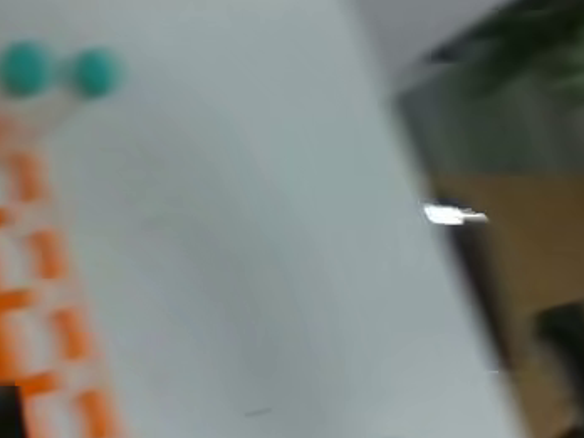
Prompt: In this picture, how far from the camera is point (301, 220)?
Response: 747 millimeters.

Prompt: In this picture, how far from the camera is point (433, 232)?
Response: 866 millimeters.

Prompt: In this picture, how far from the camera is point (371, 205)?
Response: 819 millimeters.

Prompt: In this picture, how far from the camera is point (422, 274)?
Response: 829 millimeters.

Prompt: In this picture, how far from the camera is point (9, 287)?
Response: 542 millimeters.

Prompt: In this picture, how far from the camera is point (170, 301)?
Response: 623 millimeters.

